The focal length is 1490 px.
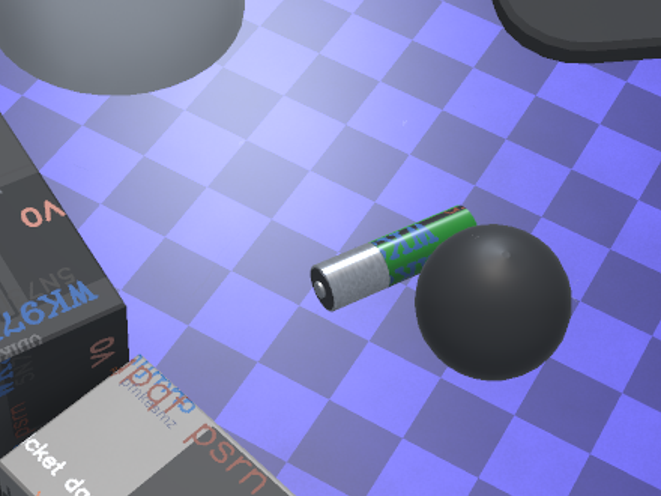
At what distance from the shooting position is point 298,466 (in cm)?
39.5

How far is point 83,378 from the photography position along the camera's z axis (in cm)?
36.2

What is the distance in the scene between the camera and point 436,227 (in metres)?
0.43

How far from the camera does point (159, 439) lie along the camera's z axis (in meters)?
0.35

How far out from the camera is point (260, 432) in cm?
40.1

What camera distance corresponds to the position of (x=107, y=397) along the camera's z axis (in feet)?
1.18

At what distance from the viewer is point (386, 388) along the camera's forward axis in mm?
412

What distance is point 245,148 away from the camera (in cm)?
46.3
